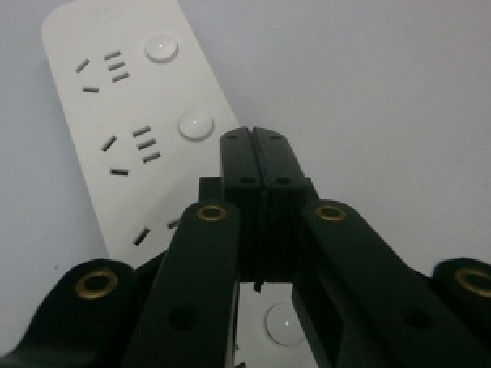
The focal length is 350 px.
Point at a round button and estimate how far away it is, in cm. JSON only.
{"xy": [161, 44], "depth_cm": 16.2}
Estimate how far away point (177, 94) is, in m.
0.15
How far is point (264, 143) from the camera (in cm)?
10.5
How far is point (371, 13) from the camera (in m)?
0.20
